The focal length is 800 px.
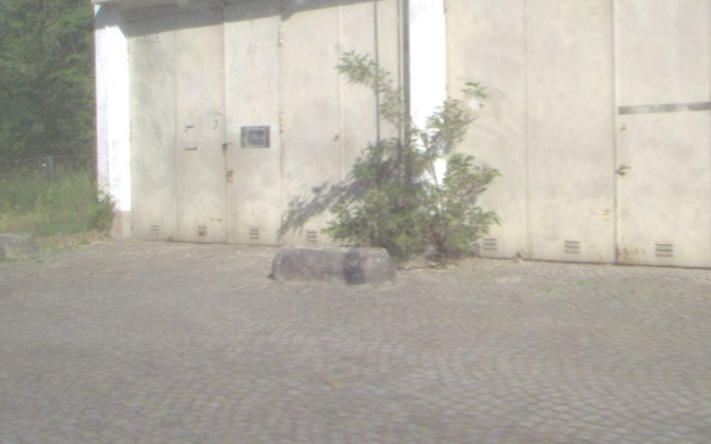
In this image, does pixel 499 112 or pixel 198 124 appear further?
pixel 198 124

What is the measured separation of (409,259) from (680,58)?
12.8ft

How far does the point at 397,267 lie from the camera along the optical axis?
8.49 meters

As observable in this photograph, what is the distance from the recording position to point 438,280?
8.84 metres

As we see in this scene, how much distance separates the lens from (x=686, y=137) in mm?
8587

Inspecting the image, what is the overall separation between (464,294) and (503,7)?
12.6ft

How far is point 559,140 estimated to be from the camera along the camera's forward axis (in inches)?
369

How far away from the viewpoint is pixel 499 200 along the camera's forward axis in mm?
9900

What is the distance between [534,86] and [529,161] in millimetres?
884

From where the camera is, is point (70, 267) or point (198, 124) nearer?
point (70, 267)

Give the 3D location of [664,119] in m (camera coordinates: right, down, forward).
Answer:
(3.45, -1.10, 8.68)

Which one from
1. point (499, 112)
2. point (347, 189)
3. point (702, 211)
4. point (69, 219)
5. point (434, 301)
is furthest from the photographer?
point (69, 219)

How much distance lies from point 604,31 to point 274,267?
181 inches

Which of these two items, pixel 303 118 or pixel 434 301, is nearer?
pixel 434 301

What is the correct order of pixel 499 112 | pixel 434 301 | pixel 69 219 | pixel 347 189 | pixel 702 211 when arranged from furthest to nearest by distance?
pixel 69 219 → pixel 347 189 → pixel 499 112 → pixel 702 211 → pixel 434 301

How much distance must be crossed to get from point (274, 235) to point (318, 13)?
3.18 metres

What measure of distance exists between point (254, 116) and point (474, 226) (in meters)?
3.97

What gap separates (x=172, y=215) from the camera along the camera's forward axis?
43.2 ft

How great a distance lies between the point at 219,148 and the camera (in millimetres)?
12467

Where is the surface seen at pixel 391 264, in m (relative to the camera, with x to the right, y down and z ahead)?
(0.38, 0.42, 8.24)

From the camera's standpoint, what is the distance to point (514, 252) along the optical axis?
981 cm

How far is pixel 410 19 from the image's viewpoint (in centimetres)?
1028

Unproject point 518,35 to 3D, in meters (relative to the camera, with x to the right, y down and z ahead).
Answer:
(2.00, -2.20, 9.59)
